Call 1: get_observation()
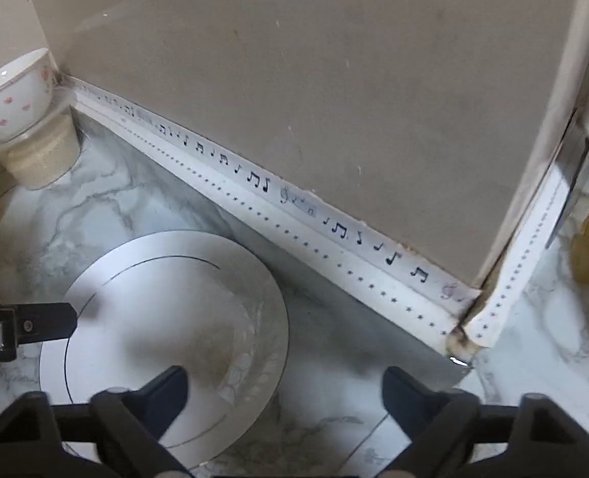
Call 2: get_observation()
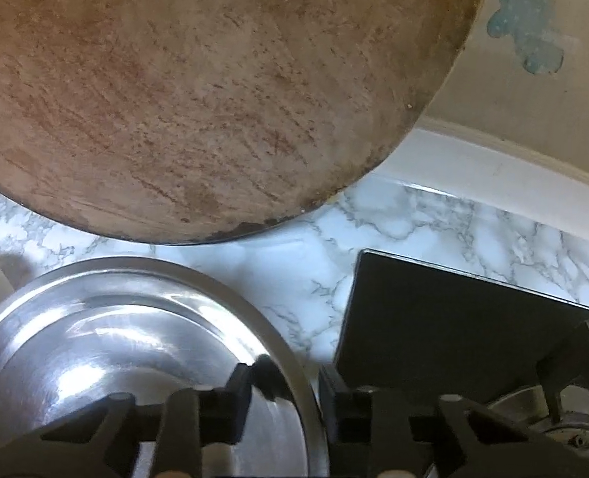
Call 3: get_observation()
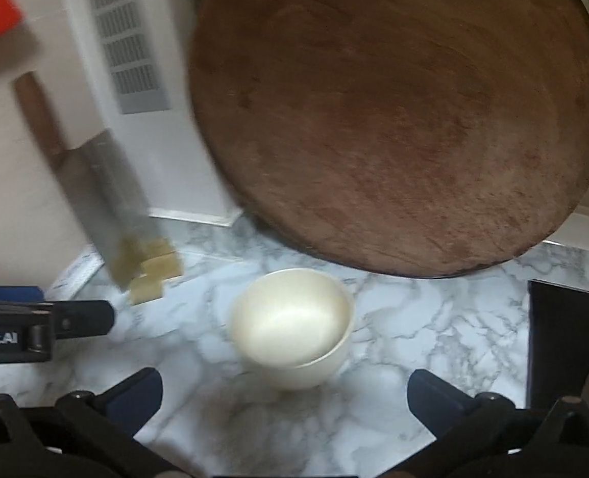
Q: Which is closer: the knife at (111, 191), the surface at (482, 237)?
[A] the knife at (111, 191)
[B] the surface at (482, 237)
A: [B]
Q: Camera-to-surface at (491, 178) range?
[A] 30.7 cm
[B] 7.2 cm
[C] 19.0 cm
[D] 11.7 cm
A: [A]
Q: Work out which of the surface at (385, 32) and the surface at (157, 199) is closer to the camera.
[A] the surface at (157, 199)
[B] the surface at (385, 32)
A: [B]
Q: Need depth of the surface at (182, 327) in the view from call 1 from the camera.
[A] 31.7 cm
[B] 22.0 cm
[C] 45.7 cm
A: [B]
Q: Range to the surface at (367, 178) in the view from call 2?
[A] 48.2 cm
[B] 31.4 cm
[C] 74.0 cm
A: [B]
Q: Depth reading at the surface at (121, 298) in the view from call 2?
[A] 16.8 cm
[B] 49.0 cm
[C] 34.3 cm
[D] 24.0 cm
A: [A]
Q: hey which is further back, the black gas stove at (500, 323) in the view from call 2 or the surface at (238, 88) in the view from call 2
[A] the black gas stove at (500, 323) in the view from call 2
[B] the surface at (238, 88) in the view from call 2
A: [A]
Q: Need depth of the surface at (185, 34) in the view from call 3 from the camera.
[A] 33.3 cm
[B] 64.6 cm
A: [A]
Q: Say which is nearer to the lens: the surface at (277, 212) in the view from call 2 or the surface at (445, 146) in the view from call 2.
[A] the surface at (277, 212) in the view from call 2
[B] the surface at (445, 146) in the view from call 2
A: [A]
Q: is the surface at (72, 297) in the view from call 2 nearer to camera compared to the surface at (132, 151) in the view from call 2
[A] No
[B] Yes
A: [B]
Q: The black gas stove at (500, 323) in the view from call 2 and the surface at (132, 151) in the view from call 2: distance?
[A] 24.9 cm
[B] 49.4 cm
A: [A]
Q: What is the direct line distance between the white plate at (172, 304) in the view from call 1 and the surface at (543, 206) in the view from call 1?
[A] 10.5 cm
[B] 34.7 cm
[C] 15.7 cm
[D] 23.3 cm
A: [D]
